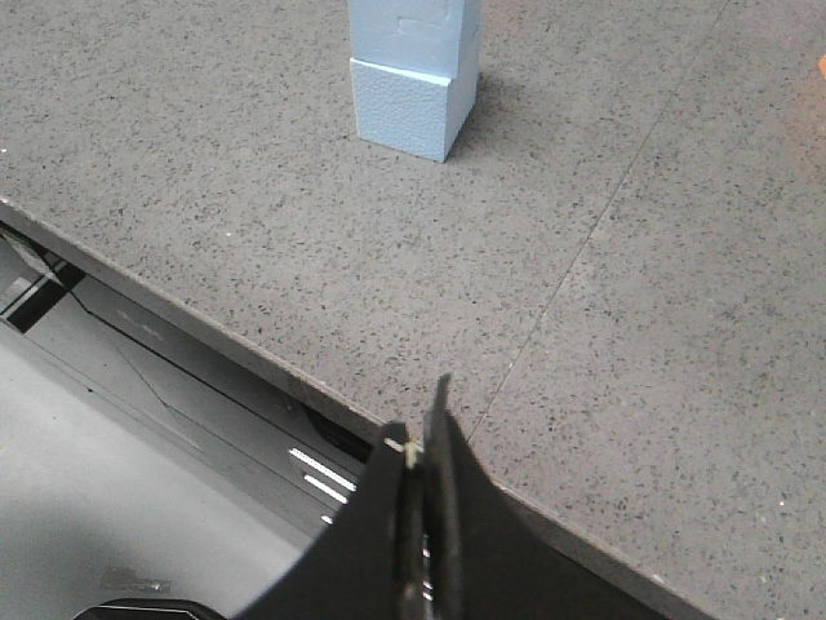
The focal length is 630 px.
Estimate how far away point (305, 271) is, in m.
0.353
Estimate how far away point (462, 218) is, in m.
0.374
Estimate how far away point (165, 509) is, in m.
1.136
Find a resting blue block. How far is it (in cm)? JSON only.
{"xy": [414, 63], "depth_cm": 35.0}
